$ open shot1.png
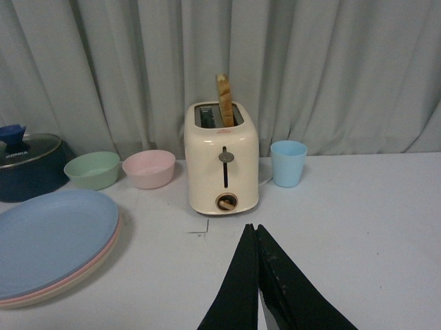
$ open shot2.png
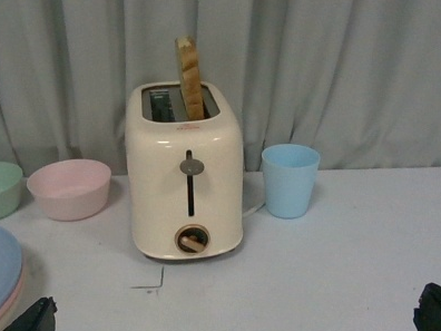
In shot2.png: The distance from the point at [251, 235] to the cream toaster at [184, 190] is 0.150 m.
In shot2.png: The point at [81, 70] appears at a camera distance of 0.616 m.
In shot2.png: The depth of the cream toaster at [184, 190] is 0.468 m.
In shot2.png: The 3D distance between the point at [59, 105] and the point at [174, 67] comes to 0.177 m.
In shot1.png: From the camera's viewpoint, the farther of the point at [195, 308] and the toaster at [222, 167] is the toaster at [222, 167].
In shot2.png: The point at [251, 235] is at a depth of 0.578 m.
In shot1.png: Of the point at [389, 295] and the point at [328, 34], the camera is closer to the point at [389, 295].
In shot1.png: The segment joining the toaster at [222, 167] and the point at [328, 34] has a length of 0.347 m.
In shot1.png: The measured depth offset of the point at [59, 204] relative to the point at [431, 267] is 0.124 m.
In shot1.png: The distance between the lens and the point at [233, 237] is 0.465 m.
